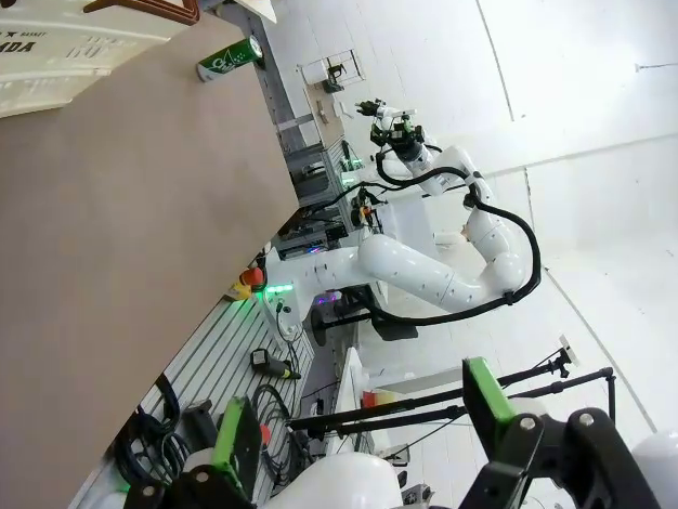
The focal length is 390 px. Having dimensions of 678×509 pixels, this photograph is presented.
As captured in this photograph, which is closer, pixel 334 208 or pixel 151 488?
pixel 151 488

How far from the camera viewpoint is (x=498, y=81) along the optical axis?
12.040ft

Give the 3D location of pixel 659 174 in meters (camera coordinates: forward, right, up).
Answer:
(3.495, 3.818, 0.968)

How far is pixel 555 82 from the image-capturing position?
3484 mm

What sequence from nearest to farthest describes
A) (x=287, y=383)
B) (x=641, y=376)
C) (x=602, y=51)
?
1. (x=287, y=383)
2. (x=641, y=376)
3. (x=602, y=51)

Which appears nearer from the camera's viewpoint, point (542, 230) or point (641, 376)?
point (641, 376)

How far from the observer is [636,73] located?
10.157ft

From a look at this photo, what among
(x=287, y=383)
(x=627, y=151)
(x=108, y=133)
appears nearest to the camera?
(x=108, y=133)

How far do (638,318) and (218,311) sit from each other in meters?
3.657

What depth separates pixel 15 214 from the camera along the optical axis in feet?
0.922

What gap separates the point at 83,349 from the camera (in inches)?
13.25

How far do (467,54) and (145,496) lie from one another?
439.4 cm

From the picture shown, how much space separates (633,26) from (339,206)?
3.866 m

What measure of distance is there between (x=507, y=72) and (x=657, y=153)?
2093mm

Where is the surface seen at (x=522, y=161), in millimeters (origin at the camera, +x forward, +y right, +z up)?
(3999, 2060, 1045)

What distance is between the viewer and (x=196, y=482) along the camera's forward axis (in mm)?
83

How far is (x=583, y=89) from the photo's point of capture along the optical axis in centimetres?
341.4

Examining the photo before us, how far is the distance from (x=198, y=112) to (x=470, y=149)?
3.946m

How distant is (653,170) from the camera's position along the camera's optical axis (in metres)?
3.502

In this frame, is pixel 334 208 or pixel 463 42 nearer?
pixel 334 208

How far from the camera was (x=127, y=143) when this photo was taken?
469 mm

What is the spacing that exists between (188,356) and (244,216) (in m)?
0.307

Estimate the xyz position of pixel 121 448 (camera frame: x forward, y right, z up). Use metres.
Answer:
(0.430, -0.295, -0.263)
